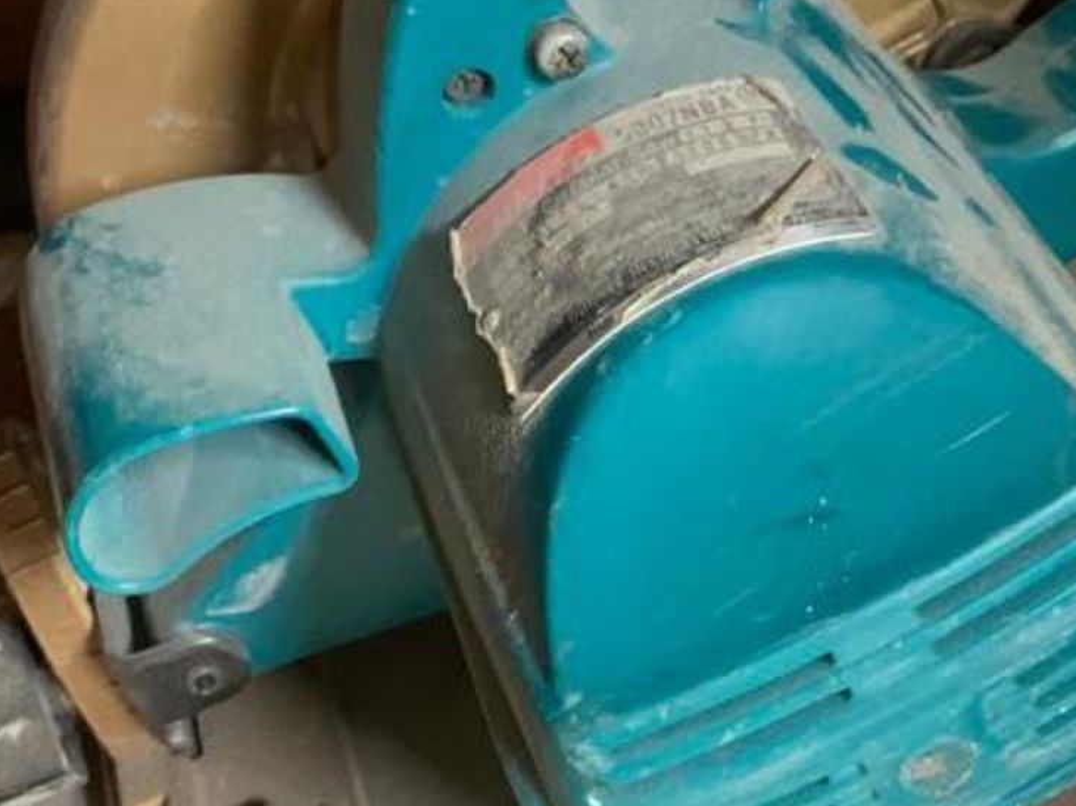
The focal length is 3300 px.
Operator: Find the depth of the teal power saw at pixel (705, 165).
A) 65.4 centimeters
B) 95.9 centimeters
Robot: A) 65.4 centimeters
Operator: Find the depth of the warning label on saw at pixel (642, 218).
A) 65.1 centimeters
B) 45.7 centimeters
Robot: A) 65.1 centimeters
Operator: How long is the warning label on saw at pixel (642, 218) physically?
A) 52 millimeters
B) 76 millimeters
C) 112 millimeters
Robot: B) 76 millimeters
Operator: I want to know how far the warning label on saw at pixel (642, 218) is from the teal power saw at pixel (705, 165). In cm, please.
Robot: 1.7 centimeters
